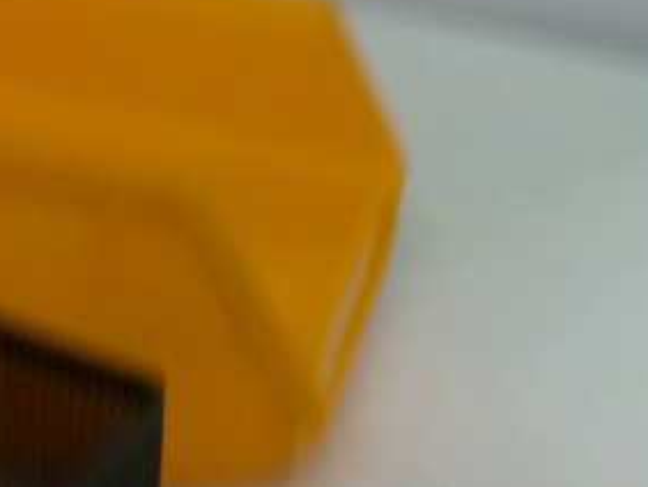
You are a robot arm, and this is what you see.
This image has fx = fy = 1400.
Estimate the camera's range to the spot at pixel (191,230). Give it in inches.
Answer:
14.1 in
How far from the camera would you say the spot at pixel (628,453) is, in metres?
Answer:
0.476 m
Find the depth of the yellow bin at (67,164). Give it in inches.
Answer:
14.1 in
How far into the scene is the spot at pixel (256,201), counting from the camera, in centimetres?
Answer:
49.9 cm
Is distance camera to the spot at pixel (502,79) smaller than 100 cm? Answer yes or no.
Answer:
yes
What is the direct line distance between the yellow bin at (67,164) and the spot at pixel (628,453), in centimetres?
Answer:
22.5 cm
